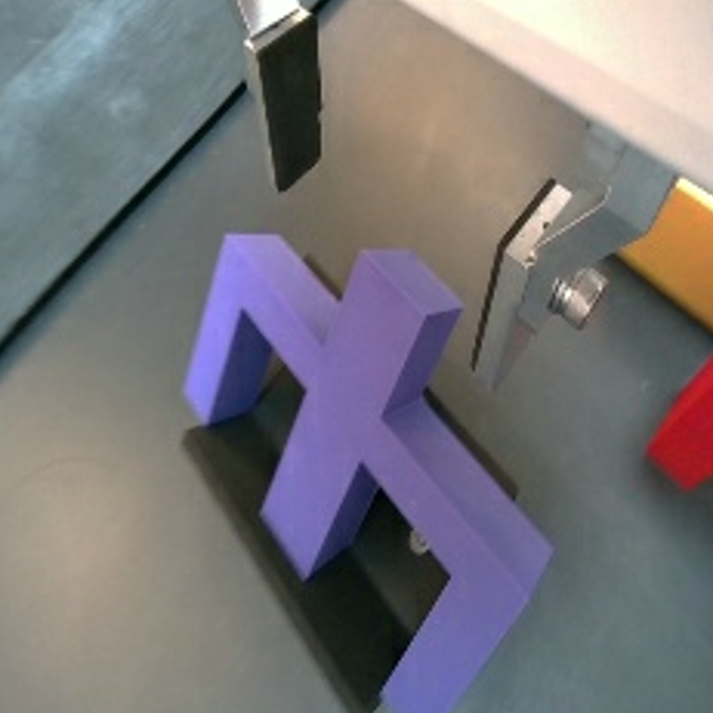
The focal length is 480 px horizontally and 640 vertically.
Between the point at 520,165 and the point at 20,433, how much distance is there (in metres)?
0.315

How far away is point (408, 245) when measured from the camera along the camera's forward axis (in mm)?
273

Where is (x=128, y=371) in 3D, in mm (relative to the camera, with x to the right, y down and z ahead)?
(-134, 7, 281)

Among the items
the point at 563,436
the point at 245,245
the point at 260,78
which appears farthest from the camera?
the point at 563,436

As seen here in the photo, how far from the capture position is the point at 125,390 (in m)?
0.278

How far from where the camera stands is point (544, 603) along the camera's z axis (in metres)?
0.206

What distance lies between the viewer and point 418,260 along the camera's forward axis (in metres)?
0.185

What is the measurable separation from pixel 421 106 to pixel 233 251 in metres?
0.160

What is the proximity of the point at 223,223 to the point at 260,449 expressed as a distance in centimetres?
12.2

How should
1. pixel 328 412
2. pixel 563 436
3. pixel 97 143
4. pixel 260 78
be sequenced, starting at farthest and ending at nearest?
pixel 97 143
pixel 563 436
pixel 328 412
pixel 260 78

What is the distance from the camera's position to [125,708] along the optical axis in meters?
0.224

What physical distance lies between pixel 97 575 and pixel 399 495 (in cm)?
17.5

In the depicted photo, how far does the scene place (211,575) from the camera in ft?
0.773

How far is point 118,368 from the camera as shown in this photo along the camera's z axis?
0.283 m

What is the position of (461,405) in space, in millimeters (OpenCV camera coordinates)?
(52, 18, 239)

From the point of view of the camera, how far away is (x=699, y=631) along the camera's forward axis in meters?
0.193

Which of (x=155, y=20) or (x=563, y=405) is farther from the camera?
(x=155, y=20)

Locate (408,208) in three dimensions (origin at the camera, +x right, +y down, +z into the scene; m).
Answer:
(0.031, -0.065, 0.280)

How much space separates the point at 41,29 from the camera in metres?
0.285

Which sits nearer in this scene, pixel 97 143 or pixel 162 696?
pixel 162 696

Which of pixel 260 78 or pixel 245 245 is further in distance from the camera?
pixel 245 245

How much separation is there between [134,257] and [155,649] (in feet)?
0.582

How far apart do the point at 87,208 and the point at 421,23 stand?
238mm
